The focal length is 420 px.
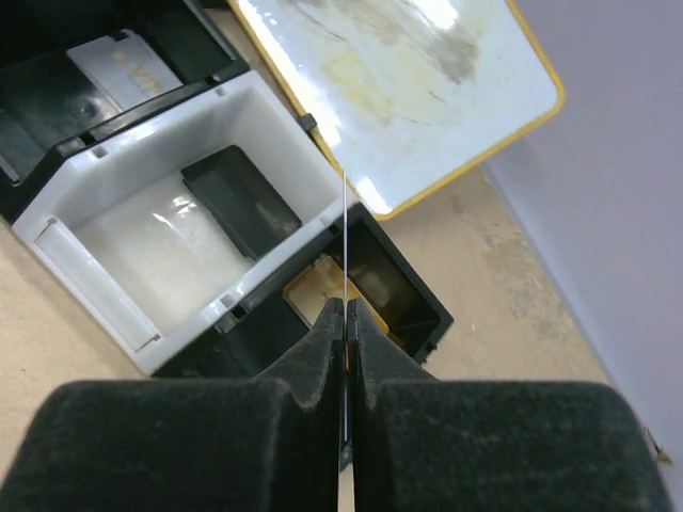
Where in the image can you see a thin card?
(345, 229)

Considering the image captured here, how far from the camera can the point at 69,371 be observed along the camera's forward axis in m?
0.269

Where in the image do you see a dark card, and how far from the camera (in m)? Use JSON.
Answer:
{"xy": [240, 197], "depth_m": 0.342}

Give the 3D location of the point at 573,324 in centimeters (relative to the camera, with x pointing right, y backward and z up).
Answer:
(27.8, -51.3, -7.8)

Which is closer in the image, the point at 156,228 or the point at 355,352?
the point at 355,352

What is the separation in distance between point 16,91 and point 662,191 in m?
0.560

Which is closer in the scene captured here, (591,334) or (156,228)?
(156,228)

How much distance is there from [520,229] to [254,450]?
53.5 centimetres

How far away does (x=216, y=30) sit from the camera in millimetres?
297

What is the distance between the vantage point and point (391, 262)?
321 millimetres

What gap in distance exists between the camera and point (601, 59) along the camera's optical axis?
0.394m

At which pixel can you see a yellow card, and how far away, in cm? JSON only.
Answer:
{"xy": [311, 291], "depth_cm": 35.4}

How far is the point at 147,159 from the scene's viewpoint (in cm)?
27.5

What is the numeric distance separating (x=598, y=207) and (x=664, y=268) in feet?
0.302

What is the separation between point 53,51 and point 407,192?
0.975 ft

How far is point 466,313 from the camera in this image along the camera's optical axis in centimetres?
43.9

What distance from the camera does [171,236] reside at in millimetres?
318

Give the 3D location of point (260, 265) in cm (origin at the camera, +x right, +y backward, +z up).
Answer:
(-5.6, -26.8, -0.2)

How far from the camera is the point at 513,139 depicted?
37.3 cm

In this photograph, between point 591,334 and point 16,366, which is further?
point 591,334
